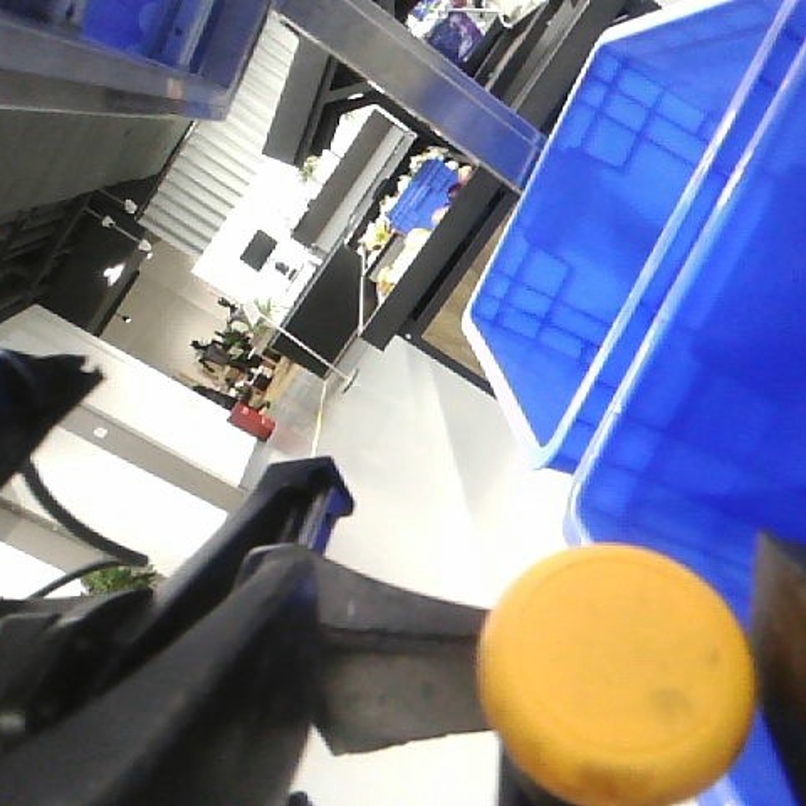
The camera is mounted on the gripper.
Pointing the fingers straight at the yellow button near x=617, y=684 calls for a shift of 0.4 inches to the right and 0.2 inches down.
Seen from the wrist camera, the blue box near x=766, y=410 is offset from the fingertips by 5.0 inches to the right.
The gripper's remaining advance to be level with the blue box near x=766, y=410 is 12.1 inches.
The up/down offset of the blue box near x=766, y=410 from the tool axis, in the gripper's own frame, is 3.8 inches down.
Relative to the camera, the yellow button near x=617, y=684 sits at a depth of 4.3 inches.
